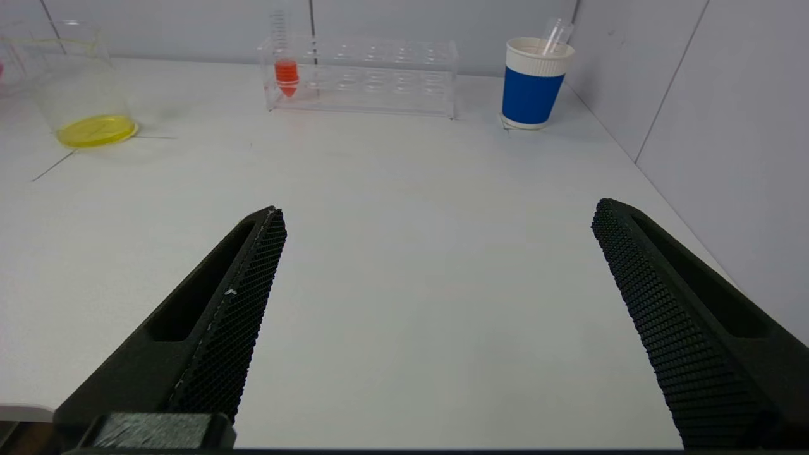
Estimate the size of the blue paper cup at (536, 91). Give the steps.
Real size ≈ 11.1 cm
Endpoints: (534, 129), (541, 39)
Apparent size = √((541 - 534)² + (129 - 39)²) = 90 px
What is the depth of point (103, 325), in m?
0.254
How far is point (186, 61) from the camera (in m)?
0.647
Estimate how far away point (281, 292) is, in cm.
28.2
